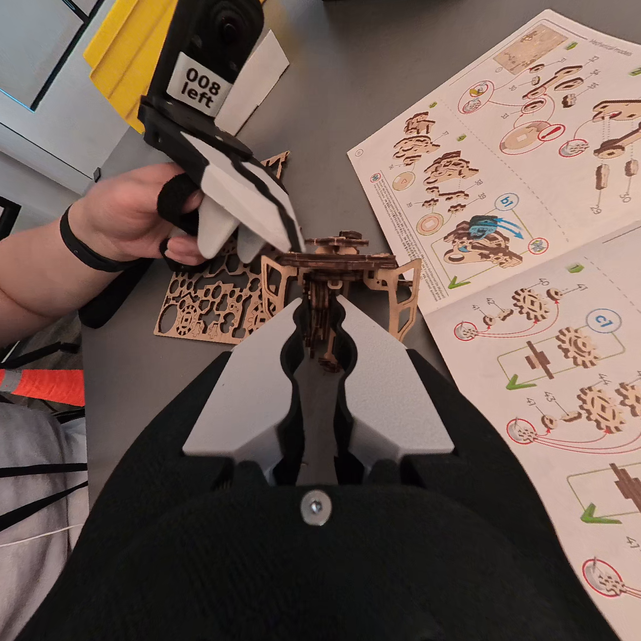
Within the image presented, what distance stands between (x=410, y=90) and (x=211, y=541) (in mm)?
276

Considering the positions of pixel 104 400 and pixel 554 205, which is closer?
pixel 554 205

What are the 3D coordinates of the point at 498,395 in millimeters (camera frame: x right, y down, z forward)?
(79, 33, 119)

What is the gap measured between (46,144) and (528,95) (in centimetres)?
303.5

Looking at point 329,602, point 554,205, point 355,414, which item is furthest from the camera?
point 554,205

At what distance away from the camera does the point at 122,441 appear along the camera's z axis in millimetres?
252

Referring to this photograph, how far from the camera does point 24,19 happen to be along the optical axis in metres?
1.65

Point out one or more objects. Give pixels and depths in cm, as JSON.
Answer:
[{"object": "open instruction booklet", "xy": [520, 194], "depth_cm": 13.5}, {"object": "white printed label", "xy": [198, 87], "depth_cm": 19.3}]

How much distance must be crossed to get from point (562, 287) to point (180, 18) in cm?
26.3

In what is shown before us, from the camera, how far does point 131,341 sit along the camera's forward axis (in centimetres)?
30.1

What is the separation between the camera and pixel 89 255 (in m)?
0.23

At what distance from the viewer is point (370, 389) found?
80 mm

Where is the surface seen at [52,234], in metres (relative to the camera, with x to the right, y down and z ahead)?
(-0.249, -0.080, 0.250)

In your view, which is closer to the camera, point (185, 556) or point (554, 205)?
point (185, 556)

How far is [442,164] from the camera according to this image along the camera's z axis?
0.547ft

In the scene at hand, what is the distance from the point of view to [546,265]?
123 mm

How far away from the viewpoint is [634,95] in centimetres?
12.3

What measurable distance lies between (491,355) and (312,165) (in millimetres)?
205
